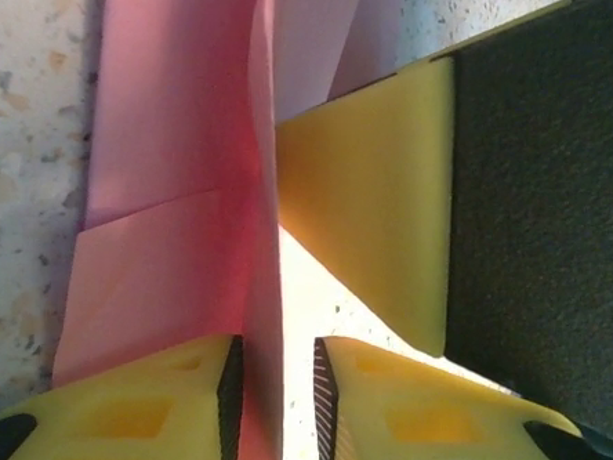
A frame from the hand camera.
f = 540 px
How far should the hand move laterally to line up with the paper @ (177,108)?
=> 1.7 centimeters left.
What's the range from the camera to the paper @ (177,108)?
=> 8.8 centimeters.
